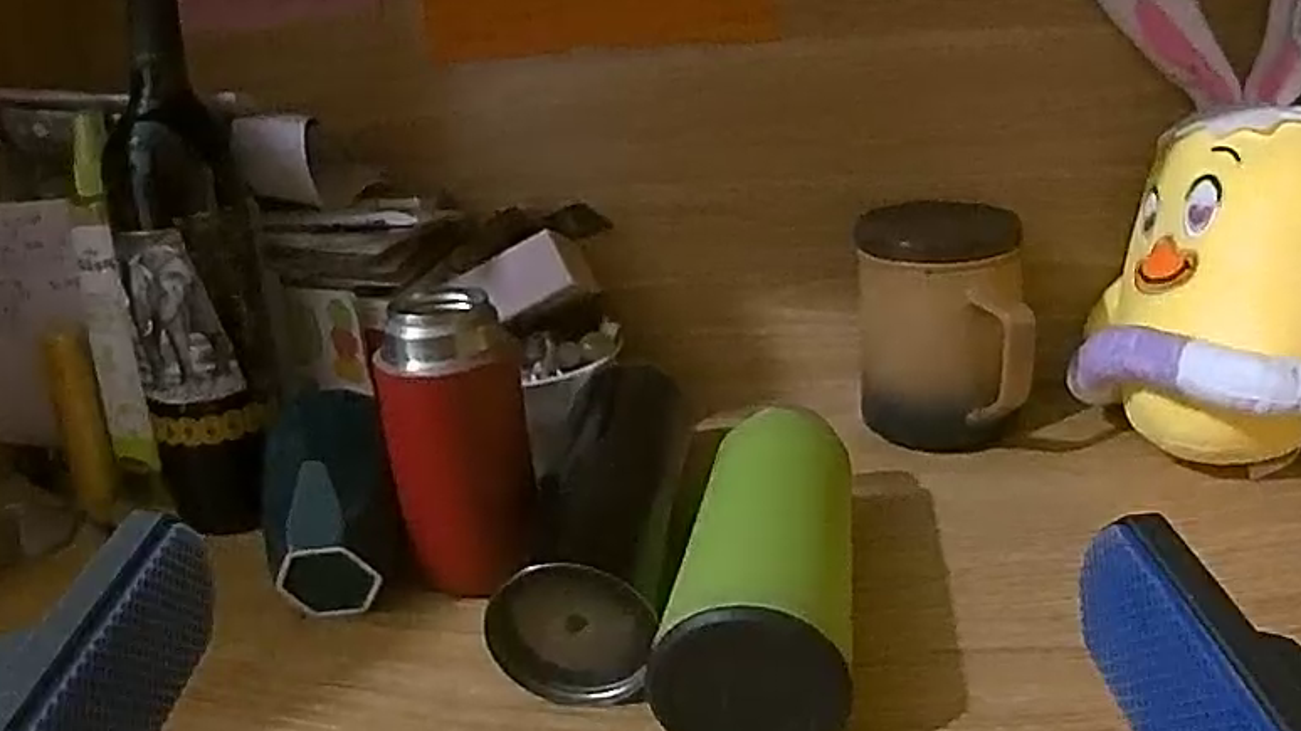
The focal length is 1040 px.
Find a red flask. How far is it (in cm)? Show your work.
Position in the image: (456, 441)
Edges: (388, 454), (527, 431)
Size in pixels = sqrt((527 - 388)**2 + (454 - 431)**2) = 141 px
Physical size ~ 6.0 cm
Depth = focal length * physical size / size in pixels = 1040 * 6.0 / 141 = 44.3 cm
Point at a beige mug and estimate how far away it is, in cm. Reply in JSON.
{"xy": [943, 323], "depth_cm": 49.9}
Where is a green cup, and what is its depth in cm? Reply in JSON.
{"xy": [763, 575], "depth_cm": 32.4}
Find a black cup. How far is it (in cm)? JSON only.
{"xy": [604, 550], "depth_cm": 35.8}
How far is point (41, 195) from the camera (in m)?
0.542
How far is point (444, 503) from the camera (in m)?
0.418
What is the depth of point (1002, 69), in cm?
55.5
